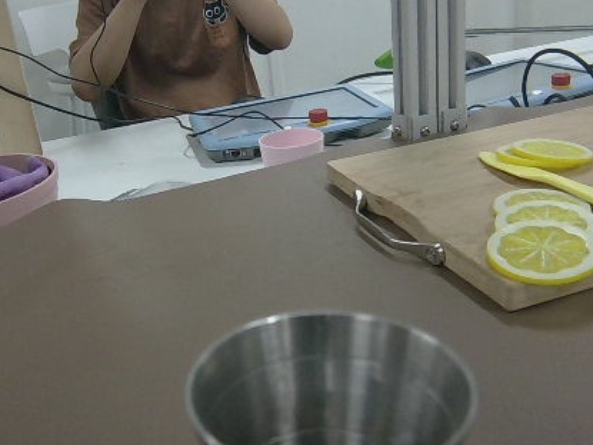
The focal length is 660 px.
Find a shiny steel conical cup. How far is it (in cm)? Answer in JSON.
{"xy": [332, 418], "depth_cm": 22.3}
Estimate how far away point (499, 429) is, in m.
0.273
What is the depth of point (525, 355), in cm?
31.7
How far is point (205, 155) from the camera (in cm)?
102.1
